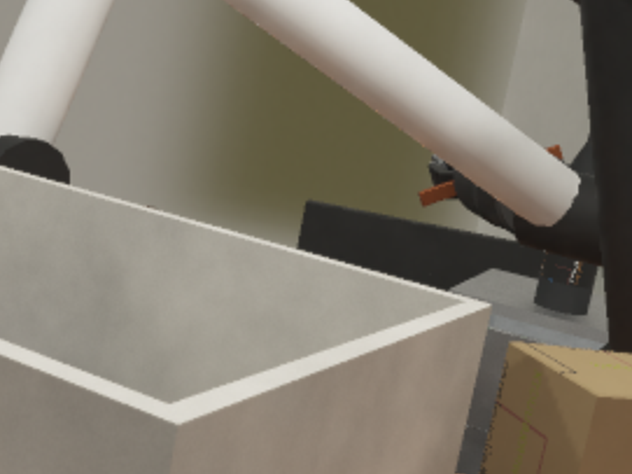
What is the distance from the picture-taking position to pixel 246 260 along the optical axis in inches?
16.11

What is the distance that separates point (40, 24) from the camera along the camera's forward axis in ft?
1.86

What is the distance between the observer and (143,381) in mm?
436

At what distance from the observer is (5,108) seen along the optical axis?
0.56 metres

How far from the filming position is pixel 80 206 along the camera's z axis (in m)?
0.45

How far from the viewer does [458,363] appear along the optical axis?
35.1 centimetres
